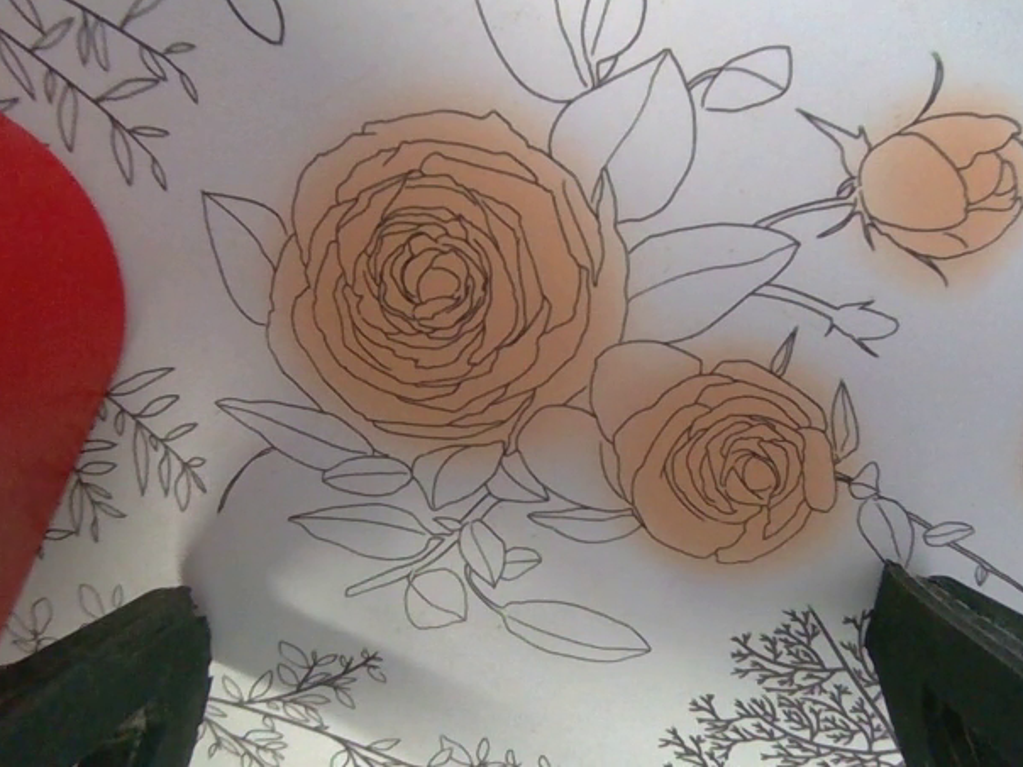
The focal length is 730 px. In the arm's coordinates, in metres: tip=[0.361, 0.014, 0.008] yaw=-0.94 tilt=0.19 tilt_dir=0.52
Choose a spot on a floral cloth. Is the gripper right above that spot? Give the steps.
Floral cloth: pixel (539, 632)
Going straight down, the gripper lands at: (554, 618)
Gap right in the picture ≈ -0.002 m
Gap up in the picture ≈ -0.002 m
Picture right, in the arm's axes = (cos(yaw), sin(yaw)) = (cos(-0.94), sin(-0.94)) = (0.590, -0.808)
Picture up, in the arm's axes = (-sin(yaw), cos(yaw)) = (0.808, 0.590)
Move = gap right × picture right + gap up × picture up = -0.002 × (0.590, -0.808) + (-0.002) × (0.808, 0.590) = (-0.003, 0.000) m
Goal = tip + move = (0.361, 0.014) + (-0.003, 0.000) = (0.358, 0.014) m
Distance to move = √((-0.003)² + 0.000²) = 0.003 m
Lined up (within 0.02 m)? 0.003 < 0.02, so yes
